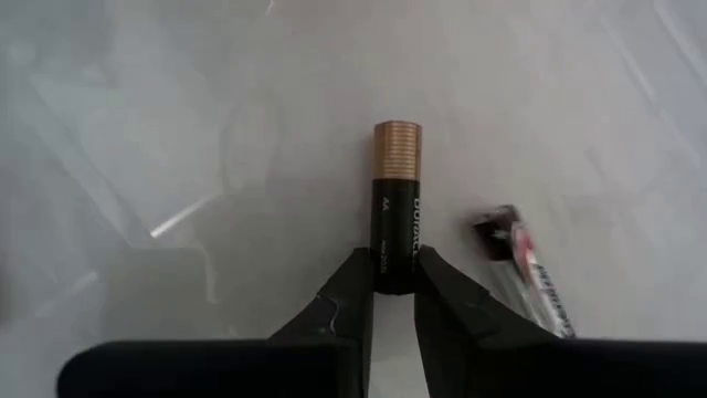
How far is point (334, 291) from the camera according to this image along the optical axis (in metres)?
0.07

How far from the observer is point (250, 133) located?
0.11m

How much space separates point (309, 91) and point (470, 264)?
7.4cm

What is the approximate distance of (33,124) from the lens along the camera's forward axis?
97mm

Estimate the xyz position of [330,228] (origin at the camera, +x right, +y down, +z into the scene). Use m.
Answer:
(-0.008, 0.008, 0.108)

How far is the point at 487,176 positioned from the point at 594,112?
47 mm

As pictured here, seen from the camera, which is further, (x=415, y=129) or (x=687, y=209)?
(x=687, y=209)

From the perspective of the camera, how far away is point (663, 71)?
0.421 ft

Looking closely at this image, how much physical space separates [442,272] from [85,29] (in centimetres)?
11.8

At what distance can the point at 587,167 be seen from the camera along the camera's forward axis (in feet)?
0.40

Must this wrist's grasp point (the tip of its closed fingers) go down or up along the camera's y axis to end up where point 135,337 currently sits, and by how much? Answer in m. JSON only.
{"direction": "down", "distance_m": 0.019}

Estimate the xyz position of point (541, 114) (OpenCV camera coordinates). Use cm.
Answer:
(6.3, -3.0, 12.0)

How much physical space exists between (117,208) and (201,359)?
0.273ft

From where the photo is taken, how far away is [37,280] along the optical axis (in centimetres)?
9.6

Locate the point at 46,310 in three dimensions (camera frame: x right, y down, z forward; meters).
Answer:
(-0.083, 0.029, 0.096)

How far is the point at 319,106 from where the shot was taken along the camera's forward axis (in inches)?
4.30

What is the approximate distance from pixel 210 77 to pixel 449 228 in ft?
0.28

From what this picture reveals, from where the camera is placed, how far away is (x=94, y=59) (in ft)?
0.33

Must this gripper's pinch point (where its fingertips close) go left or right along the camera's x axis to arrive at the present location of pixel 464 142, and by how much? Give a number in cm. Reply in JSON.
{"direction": "right", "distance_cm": 2.4}

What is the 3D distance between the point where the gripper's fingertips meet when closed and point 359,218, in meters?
0.02

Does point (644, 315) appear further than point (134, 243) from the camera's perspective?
Yes

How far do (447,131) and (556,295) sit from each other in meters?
0.06

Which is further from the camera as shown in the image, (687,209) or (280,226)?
(687,209)

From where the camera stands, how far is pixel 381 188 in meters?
0.10

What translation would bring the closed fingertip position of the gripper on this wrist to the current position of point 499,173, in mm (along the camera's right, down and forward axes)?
(36, -28, 8)
